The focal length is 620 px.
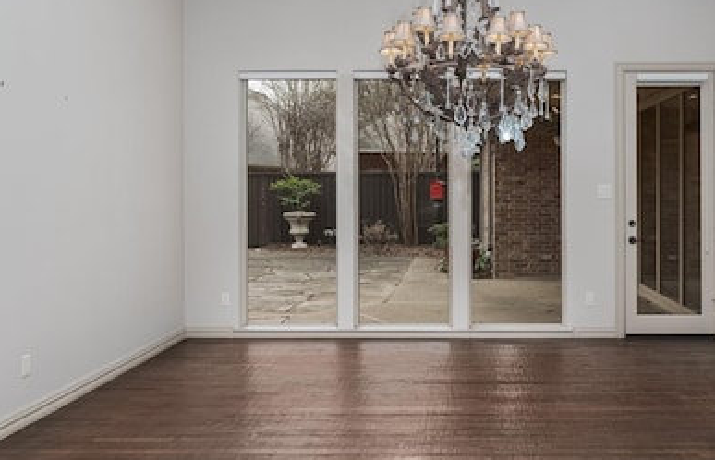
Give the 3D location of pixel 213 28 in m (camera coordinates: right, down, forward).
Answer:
(-1.23, -1.75, 5.42)

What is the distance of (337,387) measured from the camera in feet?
13.7

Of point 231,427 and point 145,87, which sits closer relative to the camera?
point 231,427

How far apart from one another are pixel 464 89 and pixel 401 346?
2.54m

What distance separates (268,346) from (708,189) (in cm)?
393

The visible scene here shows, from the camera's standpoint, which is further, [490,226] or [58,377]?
[490,226]

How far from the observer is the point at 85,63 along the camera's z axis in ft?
13.5

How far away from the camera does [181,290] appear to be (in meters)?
5.58

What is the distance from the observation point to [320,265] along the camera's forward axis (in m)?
6.81

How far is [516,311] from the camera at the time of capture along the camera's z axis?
6.06m

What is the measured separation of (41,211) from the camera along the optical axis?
3743mm

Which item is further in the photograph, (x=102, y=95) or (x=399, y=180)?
(x=399, y=180)

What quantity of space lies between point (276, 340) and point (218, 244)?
3.13 feet

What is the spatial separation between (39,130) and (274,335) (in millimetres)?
2595

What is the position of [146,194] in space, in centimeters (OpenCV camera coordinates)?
(-157, -28, 491)

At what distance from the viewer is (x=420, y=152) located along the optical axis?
5.61 meters

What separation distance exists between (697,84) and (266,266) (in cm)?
439

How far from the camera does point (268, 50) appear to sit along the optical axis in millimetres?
5367

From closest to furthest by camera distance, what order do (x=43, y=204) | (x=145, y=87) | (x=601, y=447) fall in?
(x=601, y=447)
(x=43, y=204)
(x=145, y=87)

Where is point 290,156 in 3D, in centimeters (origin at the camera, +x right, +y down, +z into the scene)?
(-59, -69, 578)

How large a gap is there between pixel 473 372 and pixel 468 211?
1469 mm

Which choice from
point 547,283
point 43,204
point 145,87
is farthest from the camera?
point 547,283

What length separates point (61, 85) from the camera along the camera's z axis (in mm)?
3875
